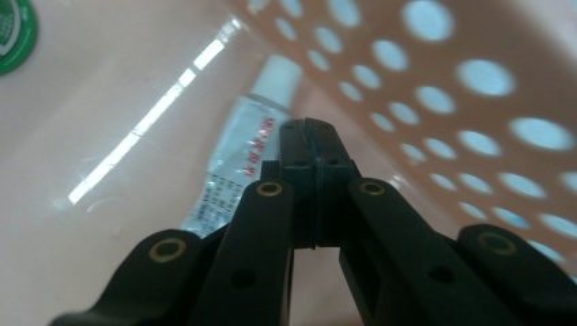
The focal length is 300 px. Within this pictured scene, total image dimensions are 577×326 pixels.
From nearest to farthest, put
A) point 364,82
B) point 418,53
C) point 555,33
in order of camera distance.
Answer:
point 555,33 < point 418,53 < point 364,82

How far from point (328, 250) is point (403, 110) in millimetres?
66

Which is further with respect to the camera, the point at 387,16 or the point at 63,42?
the point at 63,42

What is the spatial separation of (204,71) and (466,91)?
0.304 ft

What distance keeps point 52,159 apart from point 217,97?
6.8 centimetres

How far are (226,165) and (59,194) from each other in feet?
0.233

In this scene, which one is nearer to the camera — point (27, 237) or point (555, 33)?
point (555, 33)

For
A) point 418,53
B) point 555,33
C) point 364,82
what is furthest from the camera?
point 364,82

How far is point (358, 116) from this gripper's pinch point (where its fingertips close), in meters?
0.025

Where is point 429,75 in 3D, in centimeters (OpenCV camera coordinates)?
(3.1, -2.0, 6.5)

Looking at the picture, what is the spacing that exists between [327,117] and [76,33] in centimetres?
10.4

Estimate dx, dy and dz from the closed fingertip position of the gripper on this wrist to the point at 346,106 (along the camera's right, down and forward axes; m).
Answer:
(0.017, -0.017, 0.004)

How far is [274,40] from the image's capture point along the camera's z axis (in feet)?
0.371

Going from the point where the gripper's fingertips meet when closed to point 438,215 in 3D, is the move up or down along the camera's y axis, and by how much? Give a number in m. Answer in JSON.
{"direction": "down", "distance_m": 0.026}

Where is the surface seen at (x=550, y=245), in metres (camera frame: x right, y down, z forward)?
(0.075, 0.024, 0.084)

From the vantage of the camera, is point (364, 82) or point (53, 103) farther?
point (53, 103)

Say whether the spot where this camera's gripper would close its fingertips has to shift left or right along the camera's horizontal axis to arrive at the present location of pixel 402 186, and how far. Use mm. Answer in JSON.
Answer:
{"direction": "right", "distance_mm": 42}

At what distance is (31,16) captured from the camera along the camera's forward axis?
11.1 cm

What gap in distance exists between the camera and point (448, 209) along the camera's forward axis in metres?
0.119

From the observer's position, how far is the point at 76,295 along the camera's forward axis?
0.115 meters

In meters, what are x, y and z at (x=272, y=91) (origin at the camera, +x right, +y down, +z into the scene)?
(-0.006, -0.027, 0.112)

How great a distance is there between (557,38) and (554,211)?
0.049 metres

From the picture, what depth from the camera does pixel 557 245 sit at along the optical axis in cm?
8.1

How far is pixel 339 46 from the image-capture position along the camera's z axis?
0.083 metres

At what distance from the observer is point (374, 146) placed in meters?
0.120

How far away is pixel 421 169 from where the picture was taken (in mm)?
107

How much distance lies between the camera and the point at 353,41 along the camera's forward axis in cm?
7.6
